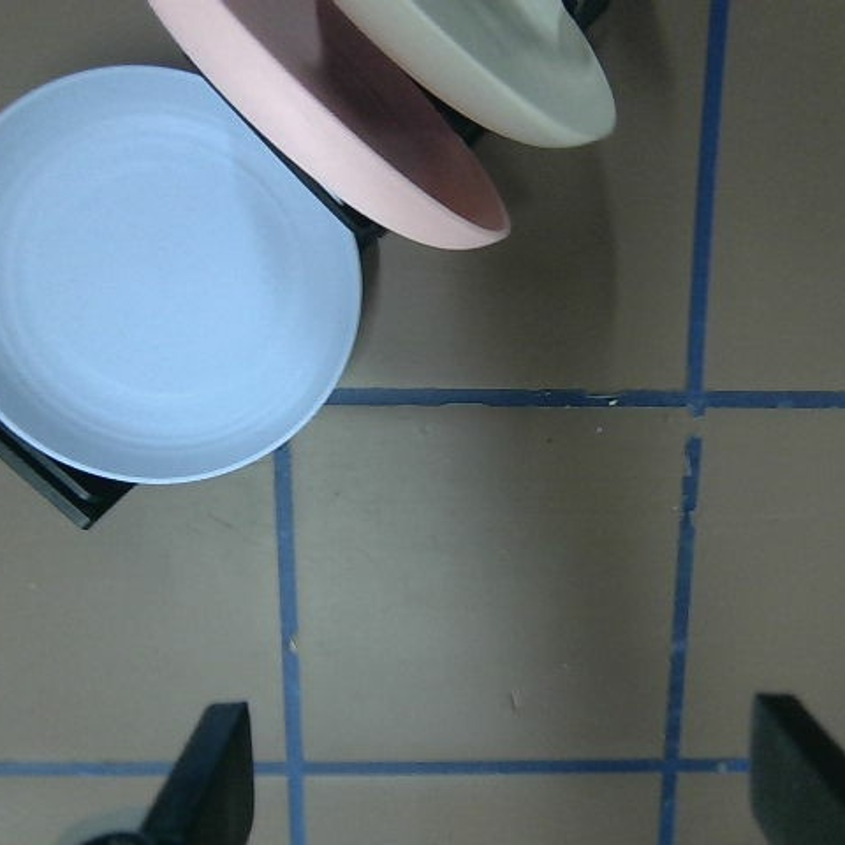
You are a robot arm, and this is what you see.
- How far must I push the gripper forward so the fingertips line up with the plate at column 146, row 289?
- Approx. 285 mm.
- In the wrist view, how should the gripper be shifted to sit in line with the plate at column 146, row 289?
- Left by 165 mm; up by 98 mm.
